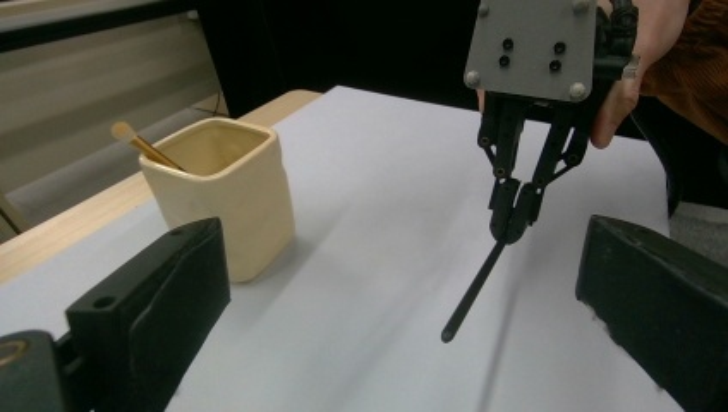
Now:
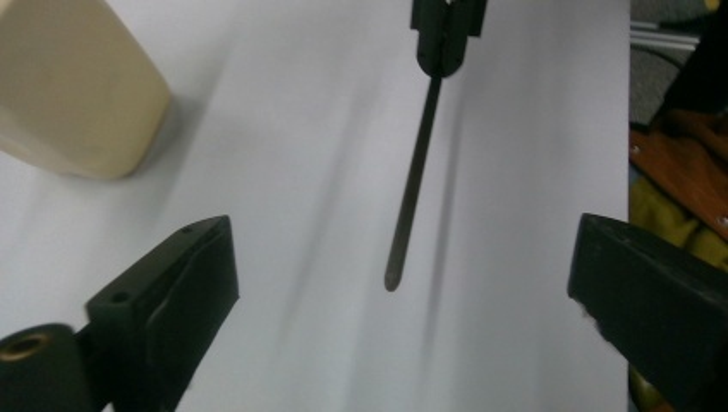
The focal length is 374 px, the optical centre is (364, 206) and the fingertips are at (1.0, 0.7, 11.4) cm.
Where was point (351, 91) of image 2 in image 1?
[431, 256]
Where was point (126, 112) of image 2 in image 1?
[266, 237]
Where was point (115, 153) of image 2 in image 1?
[248, 262]
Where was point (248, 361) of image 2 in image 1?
out of view
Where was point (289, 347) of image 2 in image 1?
out of view
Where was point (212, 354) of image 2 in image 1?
out of view
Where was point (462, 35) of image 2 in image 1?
[523, 216]
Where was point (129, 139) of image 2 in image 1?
[260, 256]
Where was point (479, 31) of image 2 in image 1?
[536, 218]
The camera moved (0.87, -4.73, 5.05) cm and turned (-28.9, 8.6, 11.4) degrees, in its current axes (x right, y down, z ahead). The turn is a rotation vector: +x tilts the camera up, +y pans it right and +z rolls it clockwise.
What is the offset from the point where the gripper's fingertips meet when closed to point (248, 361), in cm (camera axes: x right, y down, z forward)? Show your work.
Same point in image 1: out of view, so can't triangulate
Depth ~ 19.8 cm
Right of the camera = (x - centre x) * depth / focal length = (248 - 364) * 19.8 / 374 = -6.1 cm
Down from the camera = (y - centre y) * depth / focal length = (361 - 206) * 19.8 / 374 = 8.2 cm
From the fingertips = (right, down, depth) - fingertips = (-6.1, 8.2, 19.8) - (1.0, 0.7, 11.4) = (-7.1, 7.5, 8.4) cm
Between the fingers? no
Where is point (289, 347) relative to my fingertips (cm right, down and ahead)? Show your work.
Same point in image 1: out of view, so can't triangulate
Depth ~ 20.0 cm
Right of the camera = (x - centre x) * depth / focal length = (289 - 364) * 20.0 / 374 = -4.0 cm
Down from the camera = (y - centre y) * depth / focal length = (347 - 206) * 20.0 / 374 = 7.5 cm
From the fingertips = (right, down, depth) - fingertips = (-4.0, 7.5, 20.0) - (1.0, 0.7, 11.4) = (-5.0, 6.8, 8.6) cm
Between the fingers? no
